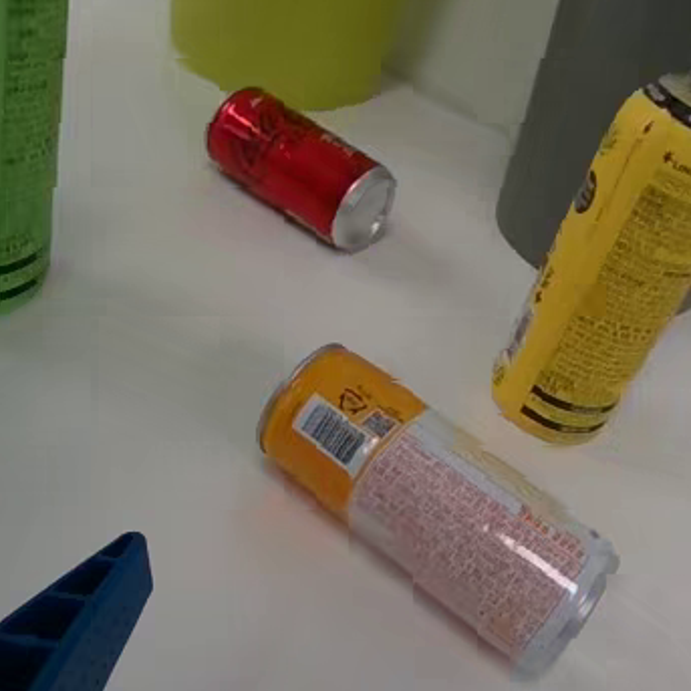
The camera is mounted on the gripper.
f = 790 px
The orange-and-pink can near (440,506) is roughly 5.3 cm across.
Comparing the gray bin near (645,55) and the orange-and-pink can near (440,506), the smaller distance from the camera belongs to the orange-and-pink can.
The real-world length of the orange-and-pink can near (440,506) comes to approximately 13.2 cm.
